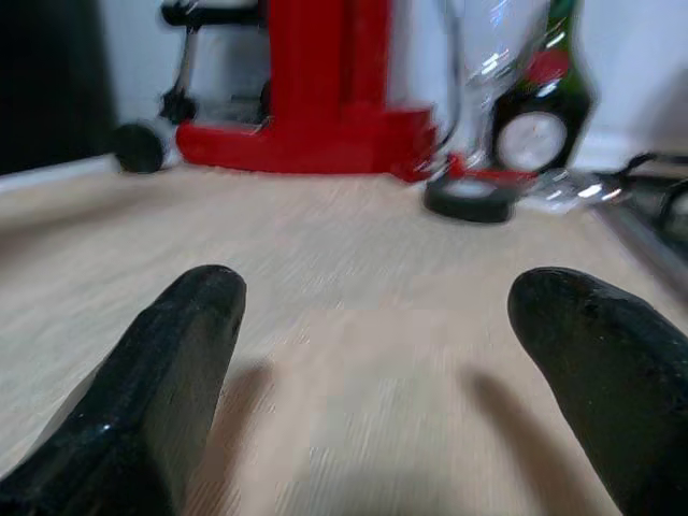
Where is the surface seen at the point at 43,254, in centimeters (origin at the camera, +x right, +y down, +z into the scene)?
(-14.5, 0.0, 20.6)

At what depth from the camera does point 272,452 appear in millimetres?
108

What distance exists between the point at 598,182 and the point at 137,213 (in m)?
0.370

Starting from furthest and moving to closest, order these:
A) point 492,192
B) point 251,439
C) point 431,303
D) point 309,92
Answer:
point 309,92 → point 492,192 → point 431,303 → point 251,439

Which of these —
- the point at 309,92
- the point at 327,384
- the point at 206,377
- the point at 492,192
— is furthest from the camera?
the point at 309,92

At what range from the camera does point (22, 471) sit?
0.161 ft

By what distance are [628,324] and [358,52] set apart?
355mm

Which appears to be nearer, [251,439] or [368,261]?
[251,439]

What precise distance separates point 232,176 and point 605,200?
304mm

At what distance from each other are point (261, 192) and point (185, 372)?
276 millimetres

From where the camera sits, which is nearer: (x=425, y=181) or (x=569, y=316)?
(x=569, y=316)

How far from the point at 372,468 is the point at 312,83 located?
0.329 m

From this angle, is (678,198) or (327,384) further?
(678,198)

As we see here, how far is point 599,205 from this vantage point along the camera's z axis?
332 mm

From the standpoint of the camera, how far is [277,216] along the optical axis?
0.916ft

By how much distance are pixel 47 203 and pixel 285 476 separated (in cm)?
27.1

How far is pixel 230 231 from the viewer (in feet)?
0.819

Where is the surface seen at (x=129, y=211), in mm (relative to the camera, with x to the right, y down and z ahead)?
(-140, -27, 279)

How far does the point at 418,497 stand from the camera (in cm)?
9.9

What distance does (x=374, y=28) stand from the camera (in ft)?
1.191

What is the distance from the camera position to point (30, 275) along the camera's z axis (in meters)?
0.185

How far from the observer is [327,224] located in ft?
0.882

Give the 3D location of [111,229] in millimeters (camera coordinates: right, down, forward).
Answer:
(-133, -14, 244)
